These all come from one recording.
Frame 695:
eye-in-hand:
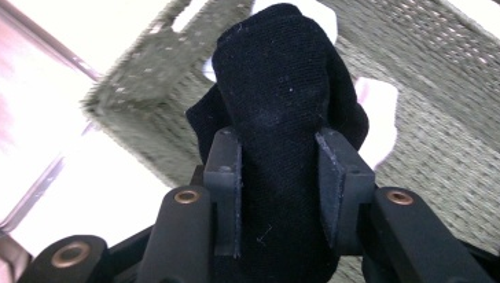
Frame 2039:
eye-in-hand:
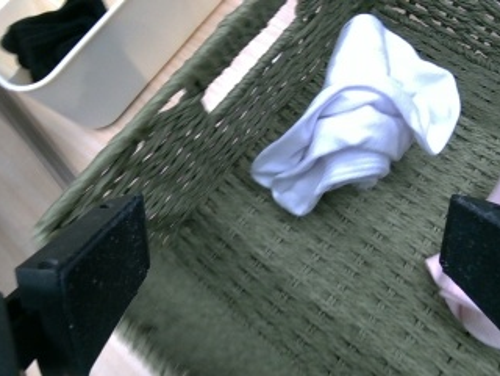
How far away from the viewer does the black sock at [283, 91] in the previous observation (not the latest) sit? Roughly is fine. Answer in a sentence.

The black sock at [283, 91] in the previous observation (not the latest) sits 9 centimetres from the camera.

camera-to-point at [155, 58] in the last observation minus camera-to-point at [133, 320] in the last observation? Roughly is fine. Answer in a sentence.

Subtracting the depth of the point at [133, 320] in the last observation from that of the point at [155, 58] in the last observation gives 15 centimetres.

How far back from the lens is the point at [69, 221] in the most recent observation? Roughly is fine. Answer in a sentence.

The distance between the lens and the point at [69, 221] in the most recent observation is 14 centimetres.

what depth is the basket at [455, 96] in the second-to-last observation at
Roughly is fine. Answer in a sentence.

The basket at [455, 96] in the second-to-last observation has a depth from the camera of 31 centimetres.

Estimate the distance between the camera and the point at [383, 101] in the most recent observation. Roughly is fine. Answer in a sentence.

Seen from the camera, the point at [383, 101] in the most recent observation lies at a depth of 18 centimetres.

